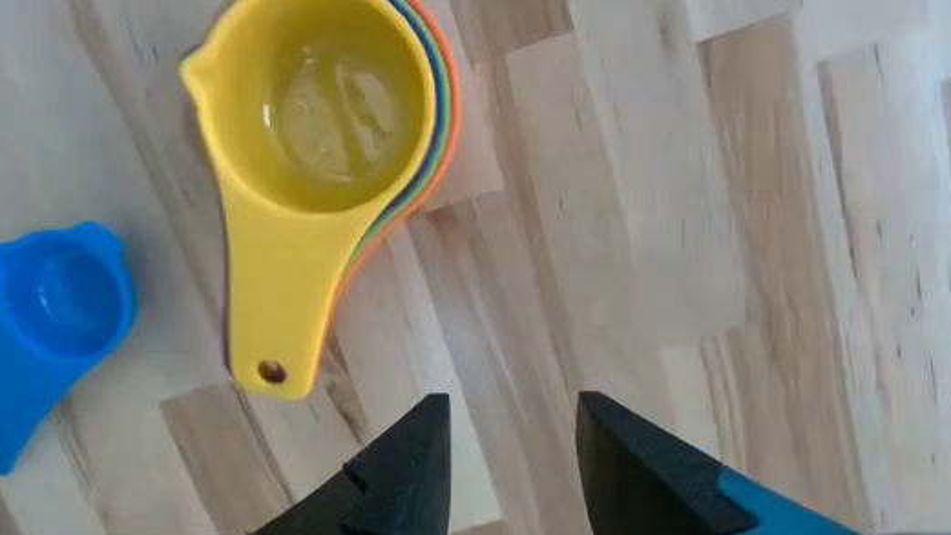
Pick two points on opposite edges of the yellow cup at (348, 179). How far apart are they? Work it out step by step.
Real span ≈ 6.1 cm
Endpoints: (223, 201), (417, 168)
Span in pixels = √((417 − 223)² + (201 − 168)²) = 197 px
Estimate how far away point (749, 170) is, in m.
0.244
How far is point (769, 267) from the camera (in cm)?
25.2
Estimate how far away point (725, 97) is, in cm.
23.8
